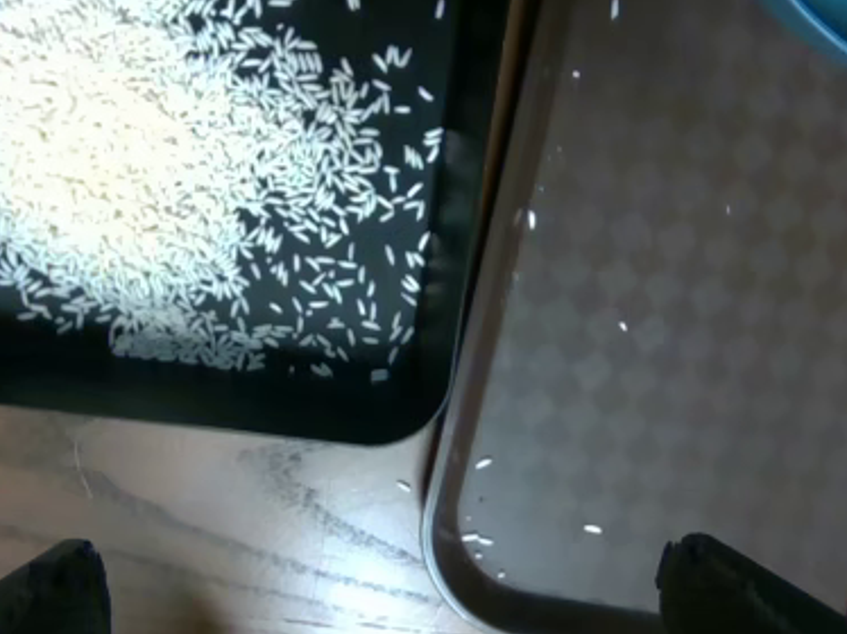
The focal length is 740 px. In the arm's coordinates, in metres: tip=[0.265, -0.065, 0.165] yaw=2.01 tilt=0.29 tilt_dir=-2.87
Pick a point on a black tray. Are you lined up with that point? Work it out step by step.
Black tray: at (743, 189)
Spot straight below the gripper: (351, 330)
Gap right in the image ≈ 0.138 m
Gap up in the image ≈ 0.052 m
Image right, in the arm's axes = (cos(yaw), sin(yaw)) = (cos(2.01), sin(2.01)) = (-0.425, 0.905)
Image up, in the arm's axes = (-sin(yaw), cos(yaw)) = (-0.905, -0.425)
Move = gap right × image right + gap up × image up = 0.138 × (-0.425, 0.905) + 0.052 × (-0.905, -0.425) = (-0.106, 0.103) m
Target = tip + move = (0.265, -0.065) + (-0.106, 0.103) = (0.159, 0.038) m
Distance to move = √((-0.106)² + 0.103²) = 0.148 m
Lined up (within 0.02 m)? 0.148 ≥ 0.02, so no
